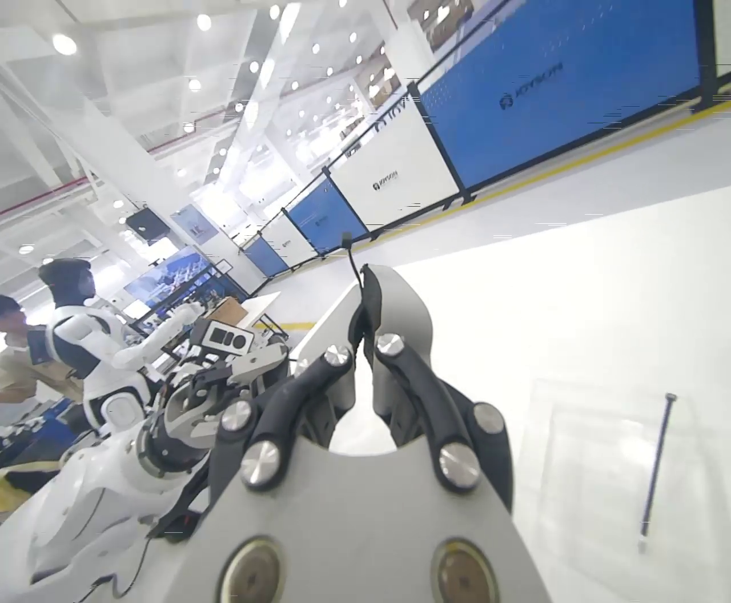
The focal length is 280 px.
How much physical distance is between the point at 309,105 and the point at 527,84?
564.8 centimetres

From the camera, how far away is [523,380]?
0.28m

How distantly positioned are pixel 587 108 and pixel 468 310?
6.840 feet

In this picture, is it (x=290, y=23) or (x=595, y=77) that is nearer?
(x=595, y=77)

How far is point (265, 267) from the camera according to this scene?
4.50 meters

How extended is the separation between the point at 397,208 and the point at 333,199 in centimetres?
76.9

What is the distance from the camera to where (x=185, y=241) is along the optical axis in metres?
4.19

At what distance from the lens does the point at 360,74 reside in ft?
19.86

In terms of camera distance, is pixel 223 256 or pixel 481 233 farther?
pixel 223 256

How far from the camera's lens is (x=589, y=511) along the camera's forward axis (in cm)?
18.2

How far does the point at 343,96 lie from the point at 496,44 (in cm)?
561.4

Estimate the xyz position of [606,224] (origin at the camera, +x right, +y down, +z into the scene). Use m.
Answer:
(0.338, -0.097, 0.367)

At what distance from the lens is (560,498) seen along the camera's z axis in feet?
0.64

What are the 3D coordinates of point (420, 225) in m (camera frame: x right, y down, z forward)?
(0.508, -0.649, 2.516)

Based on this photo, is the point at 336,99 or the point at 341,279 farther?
the point at 336,99

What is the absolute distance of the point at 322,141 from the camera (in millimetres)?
6142

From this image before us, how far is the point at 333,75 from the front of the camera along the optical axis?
591.8cm
